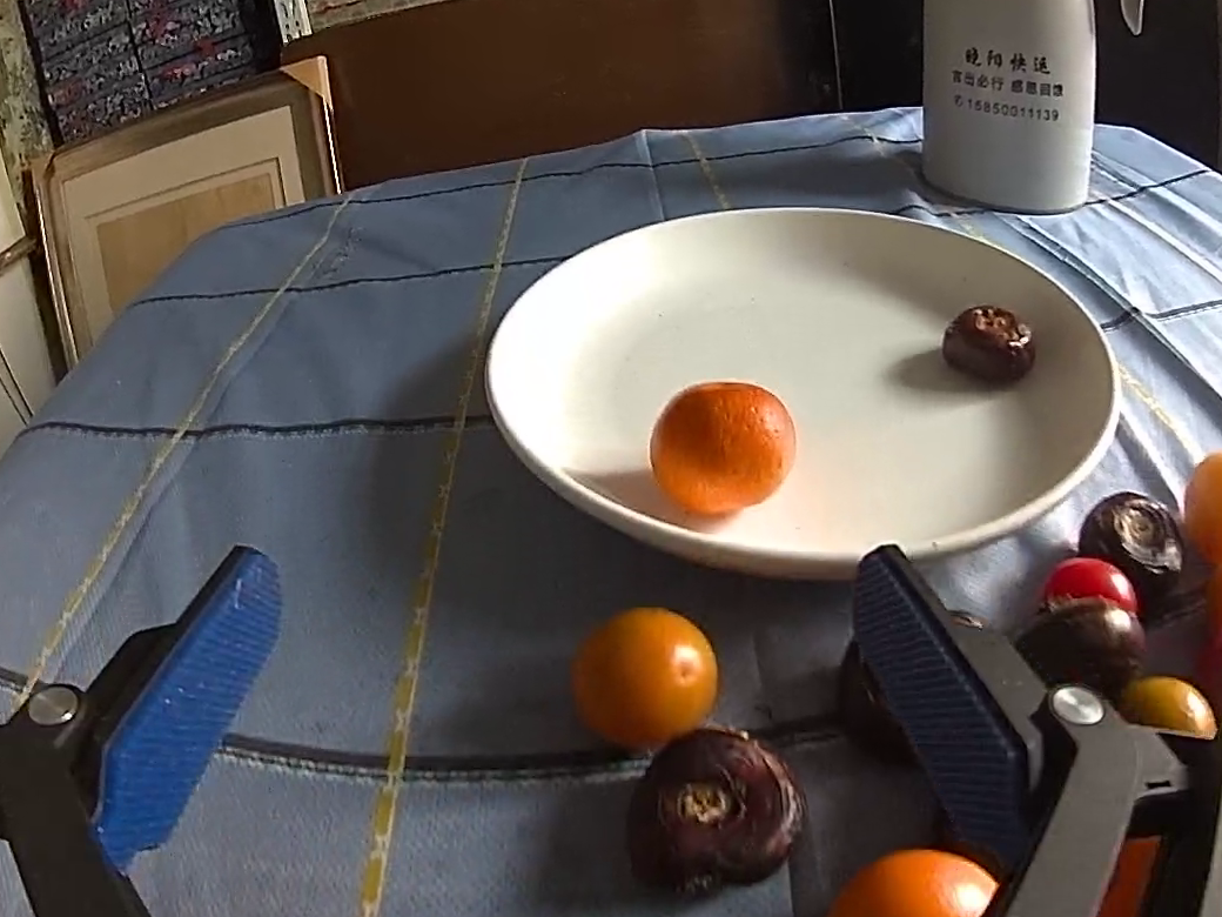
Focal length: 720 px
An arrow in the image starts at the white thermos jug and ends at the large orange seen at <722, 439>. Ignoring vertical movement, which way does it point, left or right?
left

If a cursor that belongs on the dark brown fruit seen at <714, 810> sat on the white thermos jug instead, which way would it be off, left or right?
right

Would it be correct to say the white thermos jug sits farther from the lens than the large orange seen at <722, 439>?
yes

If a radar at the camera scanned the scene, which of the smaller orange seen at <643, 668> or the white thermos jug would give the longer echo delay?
the white thermos jug

